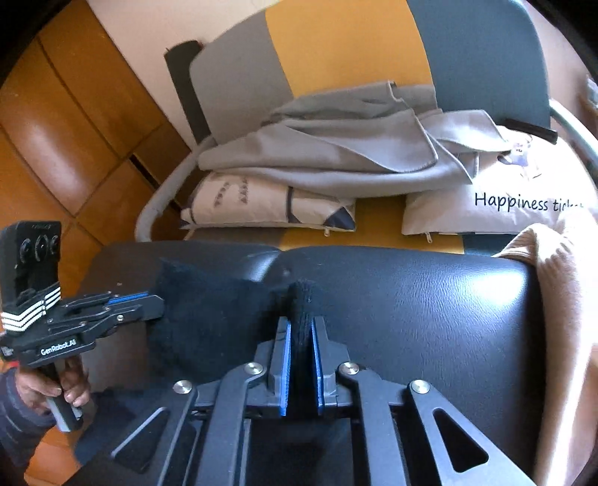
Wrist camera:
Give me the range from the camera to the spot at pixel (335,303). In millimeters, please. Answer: The camera is 172 mm from the spot at pixel (335,303).
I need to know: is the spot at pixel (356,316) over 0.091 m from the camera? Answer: yes
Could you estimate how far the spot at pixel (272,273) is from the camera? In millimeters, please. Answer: Estimated at 217 mm.
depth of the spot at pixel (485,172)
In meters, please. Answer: About 0.268 m from the camera.
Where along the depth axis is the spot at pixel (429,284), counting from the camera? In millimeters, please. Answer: I'd say 148 mm.
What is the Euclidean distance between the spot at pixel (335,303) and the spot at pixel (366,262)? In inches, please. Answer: My estimate is 1.7 in.
